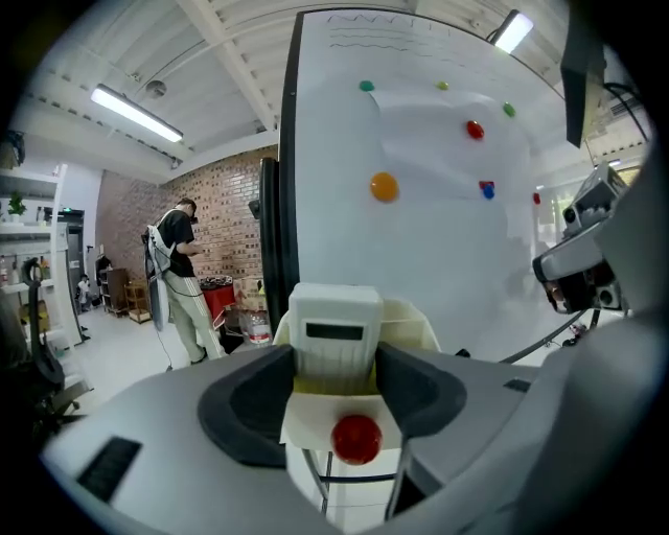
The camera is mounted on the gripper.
Tell me the distance from the viewpoint to the brick wall. Answer in metres. -> 1.8 m
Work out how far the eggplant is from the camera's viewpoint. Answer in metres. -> Not visible
